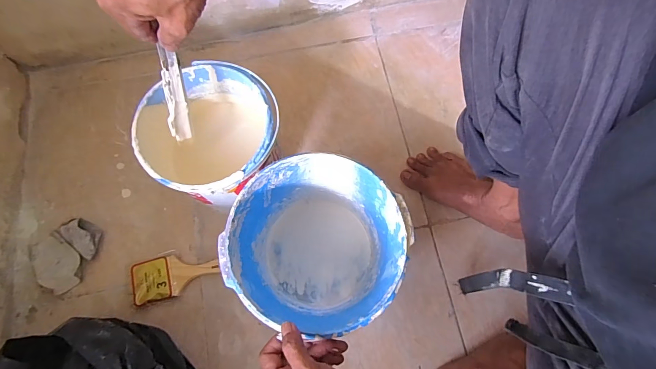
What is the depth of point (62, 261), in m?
0.536
